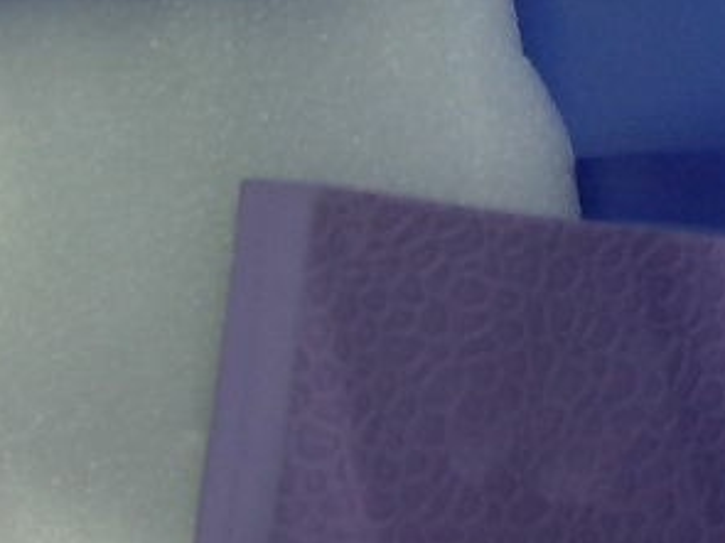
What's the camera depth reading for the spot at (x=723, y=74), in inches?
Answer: Around 6 in
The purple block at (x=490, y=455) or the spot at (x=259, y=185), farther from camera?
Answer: The spot at (x=259, y=185)
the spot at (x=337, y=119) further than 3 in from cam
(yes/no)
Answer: Yes
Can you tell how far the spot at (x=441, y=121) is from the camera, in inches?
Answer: Around 8 in
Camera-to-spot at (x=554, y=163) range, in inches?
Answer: Around 8 in
